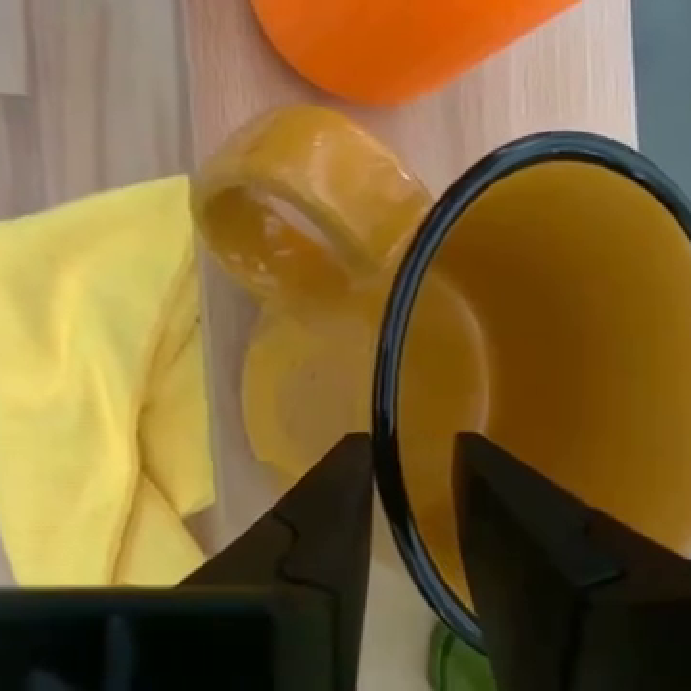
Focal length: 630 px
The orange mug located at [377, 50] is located 12 cm from the end effector's fingertips.
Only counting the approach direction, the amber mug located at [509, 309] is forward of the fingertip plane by 6 cm.
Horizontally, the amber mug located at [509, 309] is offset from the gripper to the right.
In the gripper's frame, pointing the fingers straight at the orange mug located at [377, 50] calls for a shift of 1 cm left and 7 cm up.
